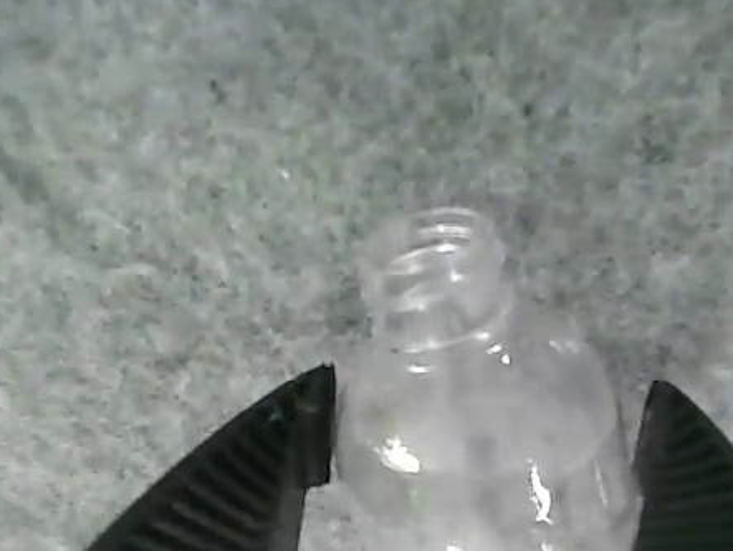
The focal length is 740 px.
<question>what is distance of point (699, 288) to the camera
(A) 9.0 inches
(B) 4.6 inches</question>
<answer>(B)</answer>
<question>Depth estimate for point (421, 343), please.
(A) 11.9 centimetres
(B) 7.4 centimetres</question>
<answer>(A)</answer>
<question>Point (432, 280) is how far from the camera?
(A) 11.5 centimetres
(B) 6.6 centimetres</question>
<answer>(A)</answer>
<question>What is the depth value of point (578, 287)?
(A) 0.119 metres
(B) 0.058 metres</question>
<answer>(A)</answer>
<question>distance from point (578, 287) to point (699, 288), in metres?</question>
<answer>0.019 metres</answer>
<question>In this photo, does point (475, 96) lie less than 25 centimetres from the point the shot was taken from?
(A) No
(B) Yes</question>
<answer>(B)</answer>
